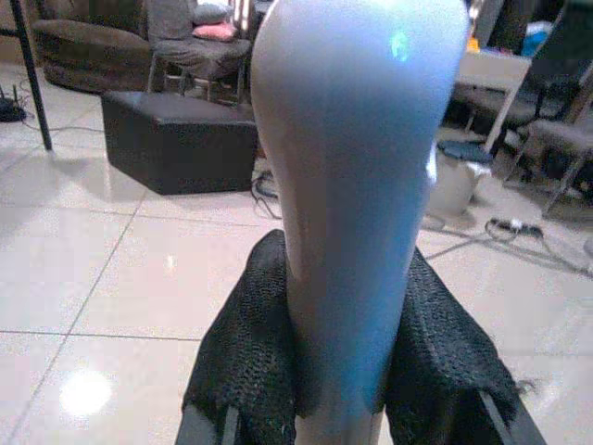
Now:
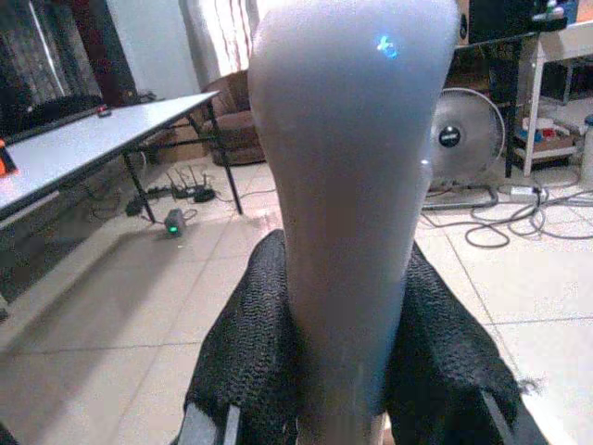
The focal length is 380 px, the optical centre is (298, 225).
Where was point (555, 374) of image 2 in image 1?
hidden
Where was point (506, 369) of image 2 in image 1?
on the gripper
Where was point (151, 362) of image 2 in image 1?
out of view
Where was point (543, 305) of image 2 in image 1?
hidden
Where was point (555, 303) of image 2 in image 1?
hidden
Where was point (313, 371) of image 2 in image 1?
on the gripper
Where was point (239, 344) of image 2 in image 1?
on the gripper
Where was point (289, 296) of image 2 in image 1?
on the gripper
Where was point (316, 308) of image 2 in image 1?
on the gripper
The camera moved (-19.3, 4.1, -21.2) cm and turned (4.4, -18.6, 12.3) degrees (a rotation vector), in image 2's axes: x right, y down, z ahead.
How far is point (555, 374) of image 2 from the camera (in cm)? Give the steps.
In image 1: hidden, so can't triangulate
Estimated depth: about 86.8 cm
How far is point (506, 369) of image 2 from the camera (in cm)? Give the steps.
In image 1: it moves with the camera, so can't triangulate
Estimated depth: about 6.3 cm
